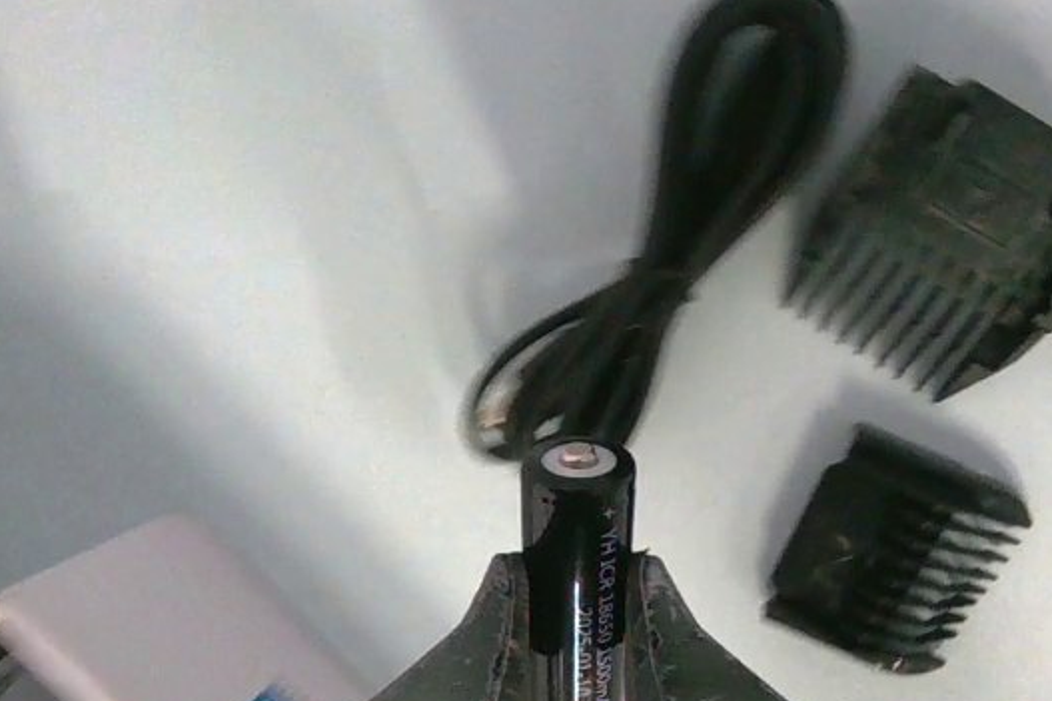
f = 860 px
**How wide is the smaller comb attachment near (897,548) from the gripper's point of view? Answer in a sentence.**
Width-wise, the smaller comb attachment near (897,548) comes in at 0.045 metres.

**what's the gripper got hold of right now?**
a black cylindrical battery

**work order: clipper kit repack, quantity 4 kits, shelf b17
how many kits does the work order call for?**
4 kits

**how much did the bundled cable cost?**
i can't tell the cable's price from a photo.

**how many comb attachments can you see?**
there are two comb attachments.

